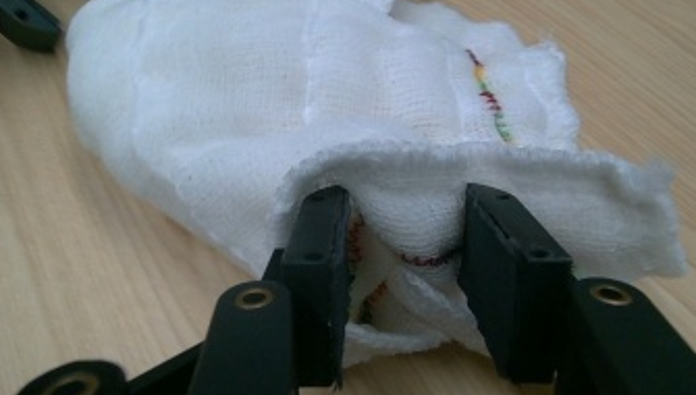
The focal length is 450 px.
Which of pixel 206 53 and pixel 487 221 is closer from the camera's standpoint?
pixel 487 221

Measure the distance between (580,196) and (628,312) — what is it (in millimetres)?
39

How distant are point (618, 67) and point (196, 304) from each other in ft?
0.590

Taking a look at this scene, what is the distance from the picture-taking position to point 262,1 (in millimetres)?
122

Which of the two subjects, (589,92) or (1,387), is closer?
(1,387)

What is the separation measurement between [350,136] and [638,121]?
127 mm

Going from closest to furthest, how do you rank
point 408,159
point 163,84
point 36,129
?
point 408,159, point 163,84, point 36,129

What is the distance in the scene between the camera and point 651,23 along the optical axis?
19.0cm

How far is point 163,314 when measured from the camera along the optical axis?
12.7cm

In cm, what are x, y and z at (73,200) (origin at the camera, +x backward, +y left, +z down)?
(-14.5, 8.6, 0.1)

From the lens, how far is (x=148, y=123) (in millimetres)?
105

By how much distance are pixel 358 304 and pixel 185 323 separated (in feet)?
0.168

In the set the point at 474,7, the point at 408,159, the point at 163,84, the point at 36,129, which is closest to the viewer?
the point at 408,159

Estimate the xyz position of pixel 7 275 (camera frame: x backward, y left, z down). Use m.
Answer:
(-0.132, 0.097, 0.022)

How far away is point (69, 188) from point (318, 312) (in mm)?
115

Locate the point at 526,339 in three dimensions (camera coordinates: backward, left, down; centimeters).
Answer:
(-7.3, -2.9, 2.3)

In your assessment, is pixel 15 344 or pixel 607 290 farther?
pixel 15 344

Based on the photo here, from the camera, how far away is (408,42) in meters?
0.124

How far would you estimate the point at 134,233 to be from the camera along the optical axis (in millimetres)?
139

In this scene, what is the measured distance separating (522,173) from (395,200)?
0.029 meters

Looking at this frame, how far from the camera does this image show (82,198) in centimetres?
14.5

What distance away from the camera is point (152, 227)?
14.0cm

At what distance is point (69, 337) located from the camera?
0.124 metres
